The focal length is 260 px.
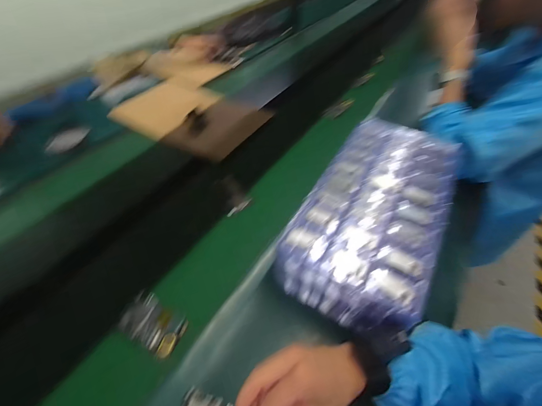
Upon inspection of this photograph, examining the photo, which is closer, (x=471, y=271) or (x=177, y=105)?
(x=177, y=105)

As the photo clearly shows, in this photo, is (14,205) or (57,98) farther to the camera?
(57,98)

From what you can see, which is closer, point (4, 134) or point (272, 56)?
point (4, 134)

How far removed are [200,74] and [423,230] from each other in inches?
41.65

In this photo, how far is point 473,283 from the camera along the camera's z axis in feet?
3.876

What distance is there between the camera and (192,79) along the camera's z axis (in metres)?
1.071

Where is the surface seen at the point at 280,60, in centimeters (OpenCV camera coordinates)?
(4.5, -67.1, 121.1)

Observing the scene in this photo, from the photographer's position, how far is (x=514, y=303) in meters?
1.159

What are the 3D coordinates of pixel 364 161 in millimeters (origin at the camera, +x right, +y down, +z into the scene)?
(179, -80, 491)

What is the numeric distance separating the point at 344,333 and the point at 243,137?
0.596 m

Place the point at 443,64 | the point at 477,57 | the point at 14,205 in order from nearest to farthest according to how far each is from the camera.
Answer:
1. the point at 14,205
2. the point at 443,64
3. the point at 477,57

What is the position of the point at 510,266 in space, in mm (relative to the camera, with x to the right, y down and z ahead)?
(999, 266, 1074)

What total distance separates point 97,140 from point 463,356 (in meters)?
1.069

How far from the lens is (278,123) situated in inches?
33.04

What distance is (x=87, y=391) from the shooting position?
1.480 ft

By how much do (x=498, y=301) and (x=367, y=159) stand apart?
122.6cm

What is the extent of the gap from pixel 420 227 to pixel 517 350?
7.17 inches

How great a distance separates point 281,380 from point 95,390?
393 mm

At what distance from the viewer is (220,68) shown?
3.677 ft

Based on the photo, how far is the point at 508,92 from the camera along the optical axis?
0.649m

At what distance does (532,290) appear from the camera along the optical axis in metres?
1.105

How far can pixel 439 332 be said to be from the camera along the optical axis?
0.377 m

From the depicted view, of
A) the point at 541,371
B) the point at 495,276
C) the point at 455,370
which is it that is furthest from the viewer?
the point at 495,276
